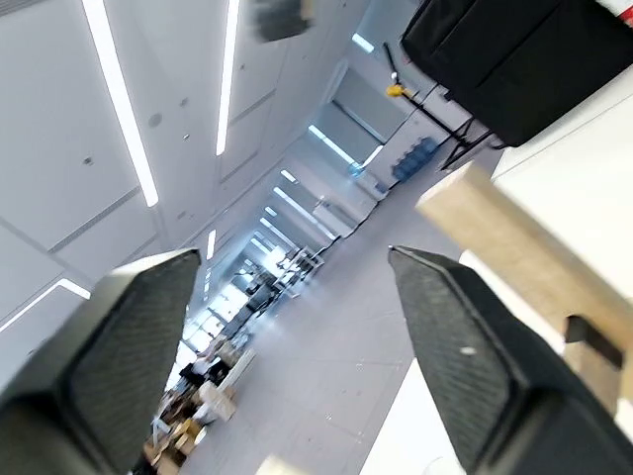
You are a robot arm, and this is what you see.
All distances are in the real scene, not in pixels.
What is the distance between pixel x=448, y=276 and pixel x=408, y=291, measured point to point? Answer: approximately 0.7 in
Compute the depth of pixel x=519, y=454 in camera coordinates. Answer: approximately 2.1 in
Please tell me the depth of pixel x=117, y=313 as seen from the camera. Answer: approximately 2.4 in
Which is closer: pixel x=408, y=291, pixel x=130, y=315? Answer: pixel x=130, y=315
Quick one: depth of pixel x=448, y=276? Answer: approximately 2.7 in
